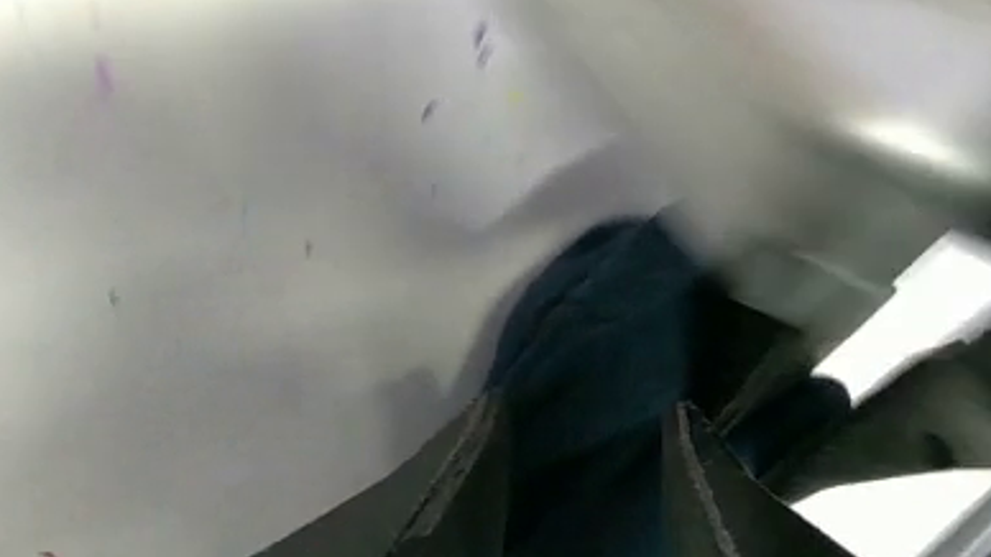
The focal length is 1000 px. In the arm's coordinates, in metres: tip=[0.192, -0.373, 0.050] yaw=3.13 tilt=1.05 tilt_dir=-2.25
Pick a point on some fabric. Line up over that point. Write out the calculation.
Fabric: at (601, 353)
Going straight down, the gripper lands at: (427, 382)
Error right in the picture ≈ 0.024 m
Error up in the picture ≈ 0.005 m
Picture right, in the arm's axes = (cos(yaw), sin(yaw)) = (cos(3.13), sin(3.13)) = (-1.000, 0.012)
Picture up, in the arm's axes = (-sin(yaw), cos(yaw)) = (-0.012, -1.000)
Move = error right × picture right + error up × picture up = 0.024 × (-1.000, 0.012) + 0.005 × (-0.012, -1.000) = (-0.024, -0.005) m
New position = tip + move = (0.192, -0.373) + (-0.024, -0.005) = (0.168, -0.378) m
Distance to move = √((-0.024)² + (-0.005)²) = 0.025 m
Lined up to begin with (within 0.02 m)? 0.025 ≥ 0.02, so no
